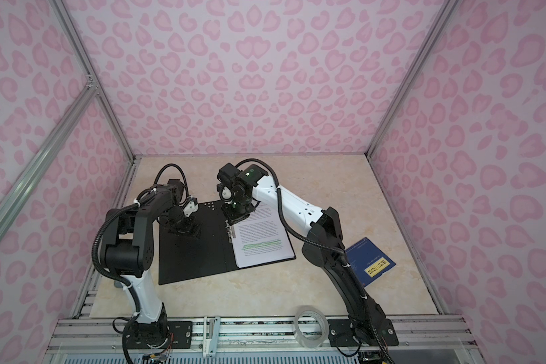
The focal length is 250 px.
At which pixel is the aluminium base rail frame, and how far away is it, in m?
(441, 338), 0.747 m
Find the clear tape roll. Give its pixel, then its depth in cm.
(325, 326), 71.7 cm
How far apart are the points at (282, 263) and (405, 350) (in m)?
0.420
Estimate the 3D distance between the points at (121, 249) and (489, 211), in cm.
95.8
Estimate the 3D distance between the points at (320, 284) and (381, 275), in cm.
20.7
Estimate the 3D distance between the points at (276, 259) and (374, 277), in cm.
32.9
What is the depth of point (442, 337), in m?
0.748
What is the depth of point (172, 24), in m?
0.829
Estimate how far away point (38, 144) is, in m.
0.708
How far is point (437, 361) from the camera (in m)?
0.729
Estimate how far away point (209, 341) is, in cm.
71.4
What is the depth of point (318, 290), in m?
0.835
